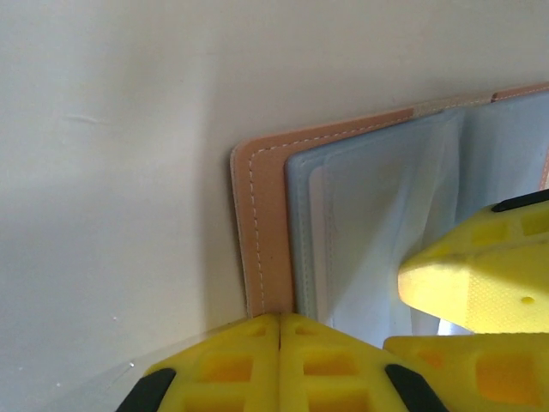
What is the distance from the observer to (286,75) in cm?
7.6

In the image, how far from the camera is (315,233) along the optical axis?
0.292 feet

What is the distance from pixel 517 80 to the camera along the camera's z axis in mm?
133

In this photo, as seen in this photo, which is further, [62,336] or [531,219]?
[531,219]

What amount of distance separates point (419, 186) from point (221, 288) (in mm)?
73

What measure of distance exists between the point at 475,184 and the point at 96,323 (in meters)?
0.141

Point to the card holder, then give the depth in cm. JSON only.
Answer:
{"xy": [264, 215], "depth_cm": 8.1}

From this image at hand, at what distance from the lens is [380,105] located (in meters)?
0.095

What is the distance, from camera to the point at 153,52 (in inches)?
2.38

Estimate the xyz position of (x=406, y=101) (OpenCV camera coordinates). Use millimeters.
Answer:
(39, -31, 101)

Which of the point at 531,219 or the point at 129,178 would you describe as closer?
the point at 129,178

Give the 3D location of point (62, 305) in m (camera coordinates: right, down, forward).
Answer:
(-0.041, 0.019, 0.064)

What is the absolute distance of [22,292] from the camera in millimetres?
59

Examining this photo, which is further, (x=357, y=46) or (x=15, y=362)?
(x=357, y=46)

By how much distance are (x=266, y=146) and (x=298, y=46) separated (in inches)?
0.93

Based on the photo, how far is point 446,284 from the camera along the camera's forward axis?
10.3cm

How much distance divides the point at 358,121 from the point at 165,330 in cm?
7.1

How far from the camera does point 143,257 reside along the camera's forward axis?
0.070 m

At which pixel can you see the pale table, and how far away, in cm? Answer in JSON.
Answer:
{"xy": [112, 154], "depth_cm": 6.1}
